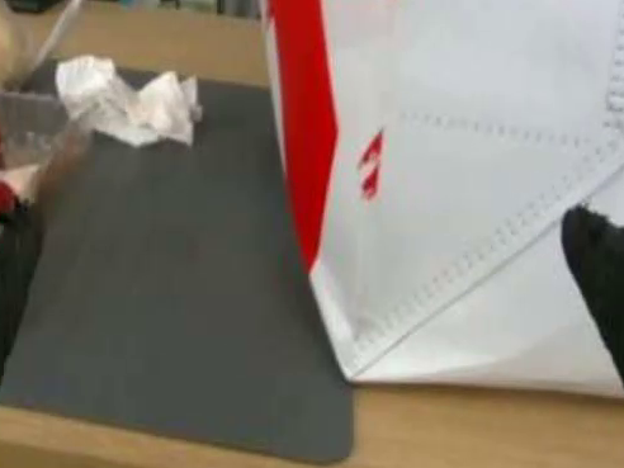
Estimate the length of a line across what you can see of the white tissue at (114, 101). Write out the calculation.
Actual span ≈ 11.5 cm
Opposite edges: (58, 90), (198, 118)
Span in pixels = √((198 − 58)² + (118 − 90)²) = 143 px
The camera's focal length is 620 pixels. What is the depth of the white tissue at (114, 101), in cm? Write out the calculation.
Distance = focal length × actual span ÷ span in pixels = 620 × 11.5 ÷ 143 = 49.9 cm
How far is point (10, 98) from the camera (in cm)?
44.4
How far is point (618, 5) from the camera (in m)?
0.232
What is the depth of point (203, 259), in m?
0.361
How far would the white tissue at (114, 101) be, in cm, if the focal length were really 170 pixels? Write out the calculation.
Distance = focal length × actual span ÷ span in pixels = 170 × 11.5 ÷ 143 = 13.7 cm
